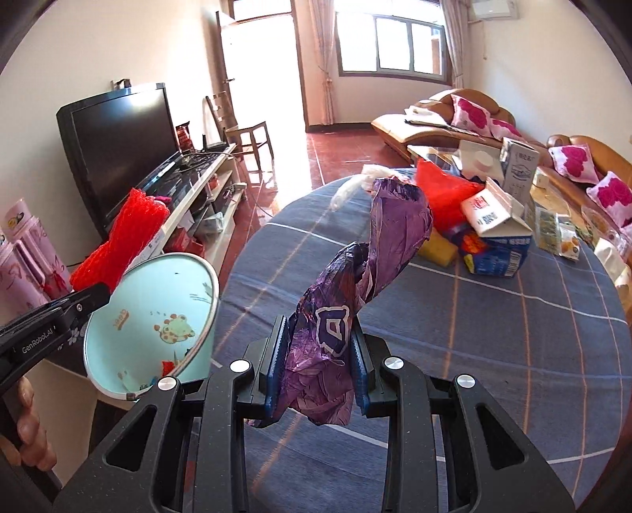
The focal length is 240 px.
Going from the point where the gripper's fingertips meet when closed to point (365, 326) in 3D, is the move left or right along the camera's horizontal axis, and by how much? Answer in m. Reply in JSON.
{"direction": "right", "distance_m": 0.044}

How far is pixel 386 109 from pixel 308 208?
3559mm

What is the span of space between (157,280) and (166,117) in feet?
3.705

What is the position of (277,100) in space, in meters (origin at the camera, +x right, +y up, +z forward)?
(-0.487, 2.240, 2.891)

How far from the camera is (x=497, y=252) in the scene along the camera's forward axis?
0.207 m

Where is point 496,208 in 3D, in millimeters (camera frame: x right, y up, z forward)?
(189, 52, 194)

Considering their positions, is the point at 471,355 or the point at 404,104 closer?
the point at 471,355

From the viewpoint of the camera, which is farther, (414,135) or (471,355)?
(414,135)

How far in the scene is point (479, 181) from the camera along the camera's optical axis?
27.0cm

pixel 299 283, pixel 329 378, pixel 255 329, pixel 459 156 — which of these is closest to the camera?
pixel 329 378

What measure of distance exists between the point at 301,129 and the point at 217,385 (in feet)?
12.070

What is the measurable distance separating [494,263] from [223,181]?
1441 mm

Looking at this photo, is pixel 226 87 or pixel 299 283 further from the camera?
pixel 226 87

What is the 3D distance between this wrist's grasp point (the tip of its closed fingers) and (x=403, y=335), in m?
0.101

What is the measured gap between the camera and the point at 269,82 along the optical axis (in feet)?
8.875

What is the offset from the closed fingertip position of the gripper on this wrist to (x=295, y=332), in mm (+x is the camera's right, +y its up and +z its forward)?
(-8, 5, -28)

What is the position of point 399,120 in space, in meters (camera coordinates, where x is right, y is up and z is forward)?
(0.854, 1.357, 1.999)

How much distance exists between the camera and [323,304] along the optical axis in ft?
0.332

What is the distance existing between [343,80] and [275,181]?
2.098m

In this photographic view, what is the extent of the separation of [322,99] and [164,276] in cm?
344.3

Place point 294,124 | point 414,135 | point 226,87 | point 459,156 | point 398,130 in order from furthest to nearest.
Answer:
point 294,124, point 226,87, point 398,130, point 414,135, point 459,156

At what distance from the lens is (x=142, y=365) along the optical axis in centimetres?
30.6

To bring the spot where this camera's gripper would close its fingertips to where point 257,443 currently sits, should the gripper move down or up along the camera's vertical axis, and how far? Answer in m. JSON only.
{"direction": "down", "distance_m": 0.087}

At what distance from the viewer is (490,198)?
0.209m

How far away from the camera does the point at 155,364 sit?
1.108ft

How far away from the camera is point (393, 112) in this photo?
2.999 meters

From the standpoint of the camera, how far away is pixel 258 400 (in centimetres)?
6.5
